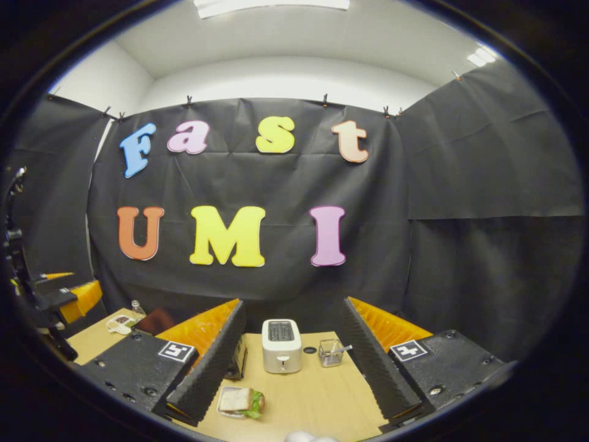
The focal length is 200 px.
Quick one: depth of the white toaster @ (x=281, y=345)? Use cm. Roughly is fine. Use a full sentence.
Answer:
The z-distance from the camera to the white toaster @ (x=281, y=345) is 46 centimetres.
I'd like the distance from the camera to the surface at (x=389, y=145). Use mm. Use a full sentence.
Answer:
Along the camera's viewing axis, the surface at (x=389, y=145) is 926 millimetres out.
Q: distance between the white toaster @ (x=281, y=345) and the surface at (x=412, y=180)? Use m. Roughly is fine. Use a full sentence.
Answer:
Taking depth into account, the white toaster @ (x=281, y=345) and the surface at (x=412, y=180) are 0.98 metres apart.
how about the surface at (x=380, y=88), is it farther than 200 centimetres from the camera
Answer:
no
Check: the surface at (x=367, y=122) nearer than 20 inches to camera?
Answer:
no
